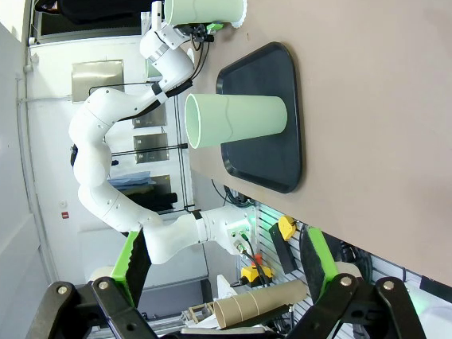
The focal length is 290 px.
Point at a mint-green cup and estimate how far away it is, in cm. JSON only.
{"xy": [218, 119], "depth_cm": 42.6}
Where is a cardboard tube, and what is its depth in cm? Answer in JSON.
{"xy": [237, 309], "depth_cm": 64.8}
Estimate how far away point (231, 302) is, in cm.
66.4
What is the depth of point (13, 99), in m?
3.048
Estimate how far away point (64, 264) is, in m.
3.727
